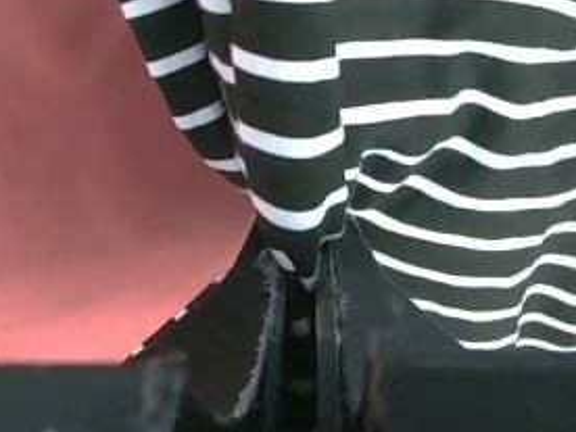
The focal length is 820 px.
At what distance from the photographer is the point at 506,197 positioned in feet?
0.528

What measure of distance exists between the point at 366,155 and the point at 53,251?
130 millimetres

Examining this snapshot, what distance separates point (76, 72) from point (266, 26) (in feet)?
0.415

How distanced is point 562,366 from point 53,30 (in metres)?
0.203

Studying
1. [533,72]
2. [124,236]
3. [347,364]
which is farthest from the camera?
[124,236]

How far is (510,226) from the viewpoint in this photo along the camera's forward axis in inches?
6.45

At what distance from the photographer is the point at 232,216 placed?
0.259 m

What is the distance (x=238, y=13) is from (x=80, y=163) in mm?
132

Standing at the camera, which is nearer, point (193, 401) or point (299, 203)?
point (193, 401)

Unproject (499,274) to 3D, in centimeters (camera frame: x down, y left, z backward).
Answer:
(1.2, -4.3, -16.8)

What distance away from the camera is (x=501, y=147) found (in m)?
0.156

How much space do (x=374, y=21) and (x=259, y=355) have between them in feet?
0.221

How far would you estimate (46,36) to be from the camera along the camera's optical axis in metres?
0.215

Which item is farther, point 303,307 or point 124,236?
point 124,236

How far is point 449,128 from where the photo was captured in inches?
5.88

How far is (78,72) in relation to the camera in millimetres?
222

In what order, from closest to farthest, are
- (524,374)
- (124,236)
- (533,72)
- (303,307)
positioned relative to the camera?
(524,374) < (303,307) < (533,72) < (124,236)

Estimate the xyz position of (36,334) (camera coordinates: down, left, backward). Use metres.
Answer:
(0.034, 0.073, -0.247)

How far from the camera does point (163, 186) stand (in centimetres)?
24.6

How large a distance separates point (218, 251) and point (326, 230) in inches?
5.64

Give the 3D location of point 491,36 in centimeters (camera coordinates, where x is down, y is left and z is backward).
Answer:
(-3.2, -3.7, -14.4)

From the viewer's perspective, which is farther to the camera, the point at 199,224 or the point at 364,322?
the point at 199,224

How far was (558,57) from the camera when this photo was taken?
0.154 meters
